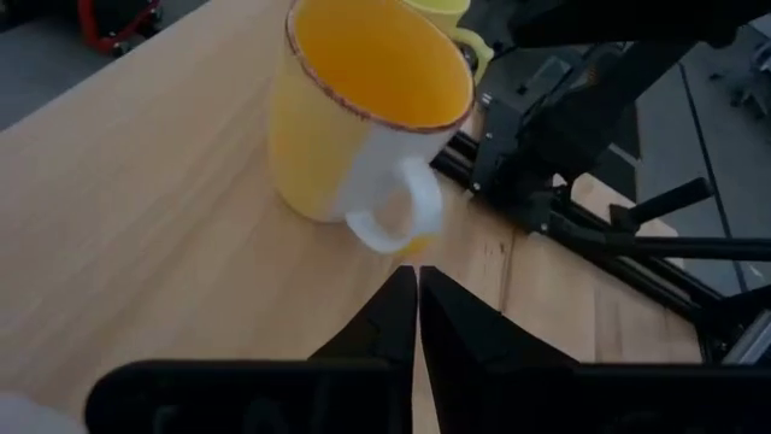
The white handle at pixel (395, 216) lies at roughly 25.0 cm from the camera.
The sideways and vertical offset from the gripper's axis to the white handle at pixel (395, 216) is 0.6 cm left and 2.7 cm down.
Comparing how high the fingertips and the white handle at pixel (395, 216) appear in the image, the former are lower.
